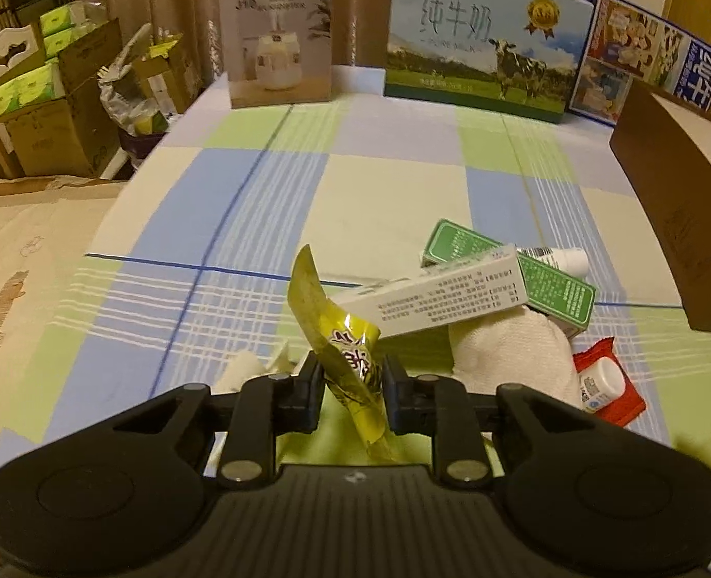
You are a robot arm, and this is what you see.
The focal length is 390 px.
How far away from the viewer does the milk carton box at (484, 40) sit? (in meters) 0.405 meters
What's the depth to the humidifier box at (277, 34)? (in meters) 0.380 meters
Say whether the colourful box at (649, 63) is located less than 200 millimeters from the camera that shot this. No
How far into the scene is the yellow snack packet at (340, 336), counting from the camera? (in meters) 0.142 meters
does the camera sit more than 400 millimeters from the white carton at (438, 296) No
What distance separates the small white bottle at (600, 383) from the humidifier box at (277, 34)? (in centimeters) 46.8 centimeters
